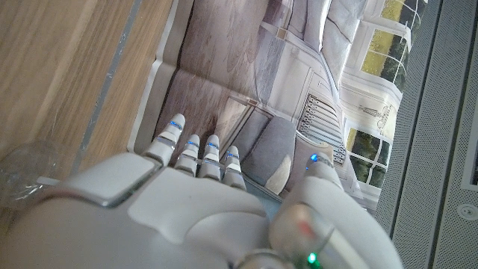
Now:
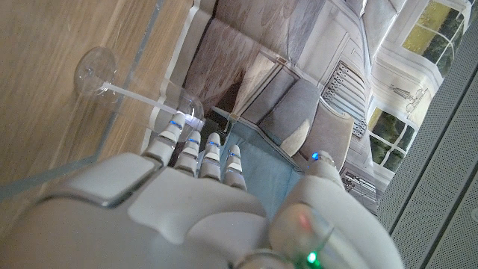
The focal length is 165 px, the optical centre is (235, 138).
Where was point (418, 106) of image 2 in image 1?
[387, 121]
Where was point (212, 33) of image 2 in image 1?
[178, 84]
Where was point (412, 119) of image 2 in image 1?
[385, 134]
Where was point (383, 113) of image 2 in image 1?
[358, 132]
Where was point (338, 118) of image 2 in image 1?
[318, 148]
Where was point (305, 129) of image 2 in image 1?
[287, 165]
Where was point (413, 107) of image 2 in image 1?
[383, 123]
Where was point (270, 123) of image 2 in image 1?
[251, 165]
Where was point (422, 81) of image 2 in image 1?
[385, 98]
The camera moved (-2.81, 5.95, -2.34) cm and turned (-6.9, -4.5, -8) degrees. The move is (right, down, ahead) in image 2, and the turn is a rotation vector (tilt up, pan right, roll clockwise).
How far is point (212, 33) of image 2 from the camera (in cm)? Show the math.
In image 1: (178, 84)
Lens distortion: small, but non-square pixels can throw off triangulation
Depth: about 42.1 cm
